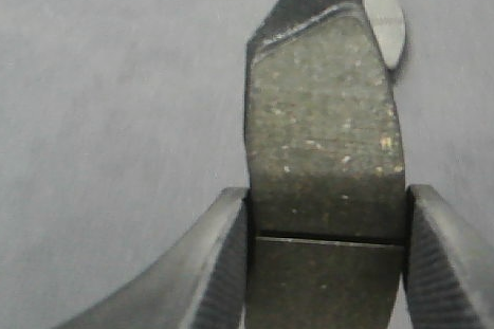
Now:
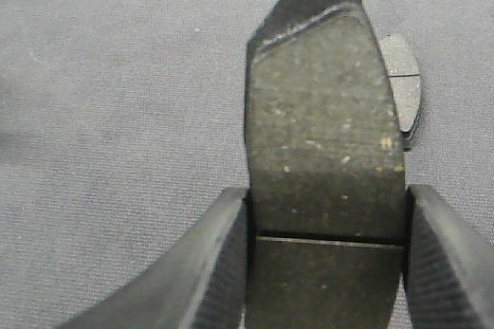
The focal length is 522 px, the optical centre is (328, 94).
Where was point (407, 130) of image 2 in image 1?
[393, 67]
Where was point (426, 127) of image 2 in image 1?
[409, 63]
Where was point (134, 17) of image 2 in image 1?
out of view
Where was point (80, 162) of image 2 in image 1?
[99, 100]
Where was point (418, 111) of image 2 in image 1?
[402, 50]
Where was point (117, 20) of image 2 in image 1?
out of view
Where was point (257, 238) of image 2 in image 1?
on the gripper
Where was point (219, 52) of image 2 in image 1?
[221, 6]
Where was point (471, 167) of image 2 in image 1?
[450, 96]
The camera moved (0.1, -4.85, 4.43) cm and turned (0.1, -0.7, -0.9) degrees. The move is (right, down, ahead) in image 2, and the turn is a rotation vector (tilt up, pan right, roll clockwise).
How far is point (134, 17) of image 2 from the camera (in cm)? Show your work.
Match in image 1: out of view, so can't triangulate
Depth by eye: about 49.7 cm
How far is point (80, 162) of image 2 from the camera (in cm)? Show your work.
Match in image 1: (99, 100)
Lens distortion: small
Without the rotation = (99, 100) rotated by (-0.1, 0.7, 0.9) degrees = (106, 97)
Parallax in y = 97 - 162 = -65 px
Pixels from centre = 97 - 94 = 3 px
Depth = (focal length * move down - pixels from centre * move ahead) / parallax = (522 * (-4.85) - 3 * 4.43) / (-65) = (-2531.7 - 13.29) / (-65) = -2544.99 / (-65) = 39.2 cm
